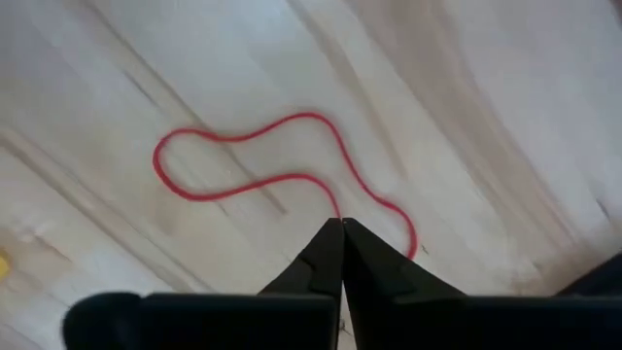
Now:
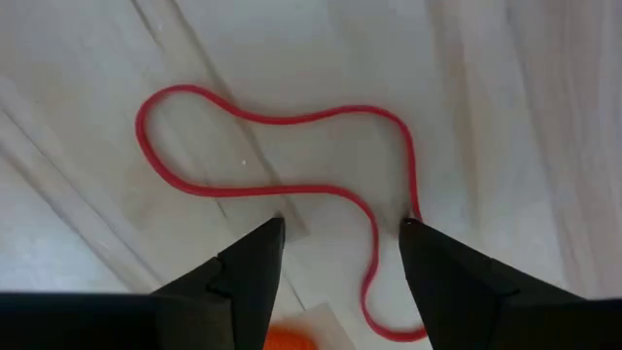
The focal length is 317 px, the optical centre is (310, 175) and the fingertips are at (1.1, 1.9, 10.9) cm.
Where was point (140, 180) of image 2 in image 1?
[162, 200]
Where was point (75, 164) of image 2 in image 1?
[119, 200]
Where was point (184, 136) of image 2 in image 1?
[185, 163]
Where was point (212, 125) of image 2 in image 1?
[202, 152]
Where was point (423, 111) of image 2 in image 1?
[337, 108]
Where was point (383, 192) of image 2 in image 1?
[329, 167]
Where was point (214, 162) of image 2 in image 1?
[209, 176]
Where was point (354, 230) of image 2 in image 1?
[317, 200]
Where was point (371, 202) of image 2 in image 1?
[323, 177]
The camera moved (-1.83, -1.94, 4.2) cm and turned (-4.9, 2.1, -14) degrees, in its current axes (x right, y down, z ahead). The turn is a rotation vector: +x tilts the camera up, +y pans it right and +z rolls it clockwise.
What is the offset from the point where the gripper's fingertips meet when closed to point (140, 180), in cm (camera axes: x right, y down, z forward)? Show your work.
In image 1: (162, 200)
Lens distortion: small
With the camera's turn undone = (162, 200) rotated by (4.9, -2.1, 14) degrees = (149, 135)
Disparity in y = 135 - 180 = -45 px
Pixels from centre = 135 - 175 = -40 px
Depth = (focal length · move down - pixels from centre · move ahead) / disparity = (317 · (-1.94) - (-40) · 4.2) / (-45) = (-614.98 - (-168)) / (-45) = -446.98 / (-45) = 9.9 cm
Right of the camera = (x - centre x) · depth / focal length = (140 - 310) · 9.9 / 317 = -5.3 cm
Down from the camera = (y - centre y) · depth / focal length = (180 - 175) · 9.9 / 317 = 0.2 cm
From the fingertips = (right, down, depth) - fingertips = (-5.3, 0.2, 9.9) - (1.1, 1.9, 10.9) = (-6.4, -1.7, -1.0) cm
Would closing now pinch that exact spot? no
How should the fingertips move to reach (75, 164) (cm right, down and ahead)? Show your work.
In image 1: (119, 200)
Lens distortion: small
With the camera's turn undone = (119, 200) rotated by (4.9, -2.1, 14) degrees = (105, 124)
Disparity in y = 124 - 164 = -40 px
Pixels from centre = 124 - 175 = -51 px
Depth = (focal length · move down - pixels from centre · move ahead) / disparity = (317 · (-1.94) - (-51) · 4.2) / (-40) = (-614.98 - (-214.2)) / (-40) = -400.78 / (-40) = 10.0 cm
Right of the camera = (x - centre x) · depth / focal length = (75 - 310) · 10.0 / 317 = -7.4 cm
Down from the camera = (y - centre y) · depth / focal length = (164 - 175) · 10.0 / 317 = -0.3 cm
From the fingertips = (right, down, depth) - fingertips = (-7.4, -0.3, 10.0) - (1.1, 1.9, 10.9) = (-8.5, -2.2, -0.9) cm
Would closing now pinch that exact spot? no
